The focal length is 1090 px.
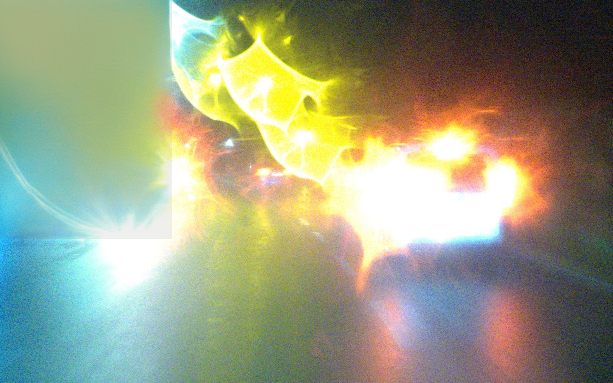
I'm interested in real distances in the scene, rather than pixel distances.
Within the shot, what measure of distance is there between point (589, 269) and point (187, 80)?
41708 mm

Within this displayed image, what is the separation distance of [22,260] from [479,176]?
35.6 ft

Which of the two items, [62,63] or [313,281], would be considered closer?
[313,281]

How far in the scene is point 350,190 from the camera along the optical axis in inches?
569

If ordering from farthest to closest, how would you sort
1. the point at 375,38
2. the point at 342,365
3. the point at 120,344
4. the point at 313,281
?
the point at 375,38 → the point at 313,281 → the point at 120,344 → the point at 342,365

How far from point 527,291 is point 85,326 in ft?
20.9

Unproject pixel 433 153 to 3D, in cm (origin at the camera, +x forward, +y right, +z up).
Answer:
(1449, 171, 45)

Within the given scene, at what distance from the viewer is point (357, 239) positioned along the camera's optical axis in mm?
14427

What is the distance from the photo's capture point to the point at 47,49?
71.7ft

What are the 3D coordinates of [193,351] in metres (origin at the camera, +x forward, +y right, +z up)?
(9.08, -0.92, -1.35)

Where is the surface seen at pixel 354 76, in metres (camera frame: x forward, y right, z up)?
(63.00, 2.90, 6.37)

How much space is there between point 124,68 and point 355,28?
1551 cm

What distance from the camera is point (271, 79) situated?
2525 inches

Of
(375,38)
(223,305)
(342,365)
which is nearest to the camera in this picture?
(342,365)

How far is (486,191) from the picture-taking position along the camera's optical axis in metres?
14.5

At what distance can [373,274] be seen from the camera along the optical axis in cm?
1445

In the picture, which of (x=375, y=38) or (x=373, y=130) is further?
(x=375, y=38)

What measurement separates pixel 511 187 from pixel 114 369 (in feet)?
24.8

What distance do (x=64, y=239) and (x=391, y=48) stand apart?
137 feet

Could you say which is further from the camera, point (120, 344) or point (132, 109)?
point (132, 109)

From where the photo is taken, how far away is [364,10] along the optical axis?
62735 mm

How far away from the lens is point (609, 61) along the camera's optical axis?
31.4 metres

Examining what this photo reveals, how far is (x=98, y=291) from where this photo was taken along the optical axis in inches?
512
